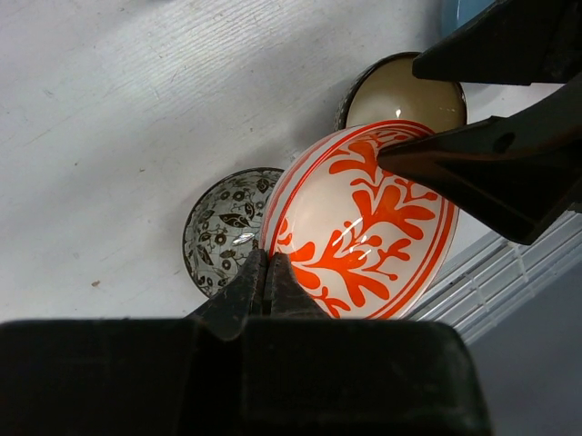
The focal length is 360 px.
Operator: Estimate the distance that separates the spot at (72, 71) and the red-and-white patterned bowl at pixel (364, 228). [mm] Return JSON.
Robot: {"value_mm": 232}
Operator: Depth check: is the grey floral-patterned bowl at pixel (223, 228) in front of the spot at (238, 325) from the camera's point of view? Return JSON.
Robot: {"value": false}
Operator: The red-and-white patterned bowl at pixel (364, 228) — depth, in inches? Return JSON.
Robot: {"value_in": 8.2}
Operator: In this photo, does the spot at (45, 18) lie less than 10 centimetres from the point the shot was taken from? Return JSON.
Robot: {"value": false}
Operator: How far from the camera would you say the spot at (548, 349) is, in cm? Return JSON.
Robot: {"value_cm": 51.7}
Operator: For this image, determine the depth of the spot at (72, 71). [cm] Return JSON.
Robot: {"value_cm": 25.3}
